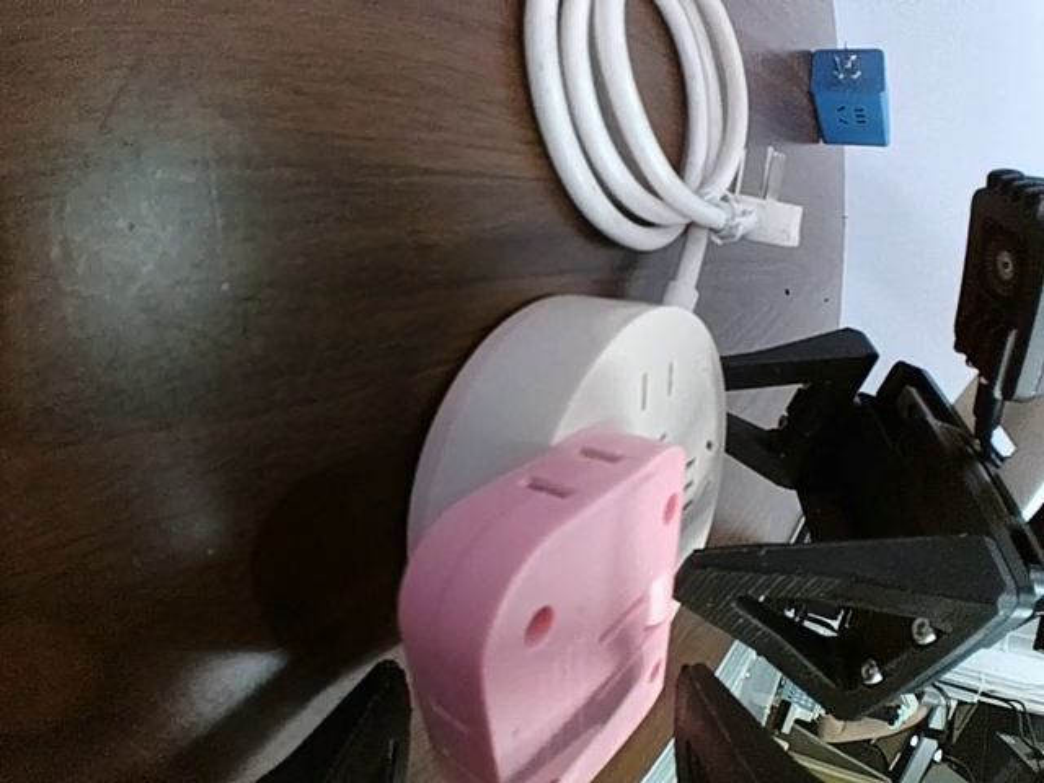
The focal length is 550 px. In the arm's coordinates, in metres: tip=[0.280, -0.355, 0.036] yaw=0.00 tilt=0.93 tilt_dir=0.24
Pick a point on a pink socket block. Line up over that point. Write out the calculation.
Pink socket block: pixel (539, 607)
Where the gripper would land: (541, 692)
Error right in the picture ≈ -0.017 m
Error up in the picture ≈ 0.034 m
Picture right, in the arm's axes = (cos(yaw), sin(yaw)) = (cos(0.00), sin(0.00)) = (1.000, 0.000)
Picture up, in the arm's axes = (-sin(yaw), cos(yaw)) = (0.000, 1.000)
Move = error right × picture right + error up × picture up = -0.017 × (1.000, 0.000) + 0.034 × (0.000, 1.000) = (-0.017, 0.034) m
New position = tip + move = (0.280, -0.355) + (-0.017, 0.034) = (0.263, -0.321) m
Length of the move = √((-0.017)² + 0.034²) = 0.038 m
Lined up before moving (within 0.02 m)? 0.038 ≥ 0.02, so no
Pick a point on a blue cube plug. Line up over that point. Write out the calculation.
Blue cube plug: pixel (850, 85)
Where the gripper would land: (541, 692)
Error right in the picture ≈ 0.366 m
Error up in the picture ≈ 0.234 m
Picture right, in the arm's axes = (cos(yaw), sin(yaw)) = (cos(0.00), sin(0.00)) = (1.000, 0.000)
Picture up, in the arm's axes = (-sin(yaw), cos(yaw)) = (0.000, 1.000)
Move = error right × picture right + error up × picture up = 0.366 × (1.000, 0.000) + 0.234 × (0.000, 1.000) = (0.366, 0.234) m
New position = tip + move = (0.280, -0.355) + (0.366, 0.234) = (0.646, -0.121) m
Length of the move = √(0.366² + 0.234²) = 0.434 m
Lined up before moving (within 0.02 m)? 0.434 ≥ 0.02, so no
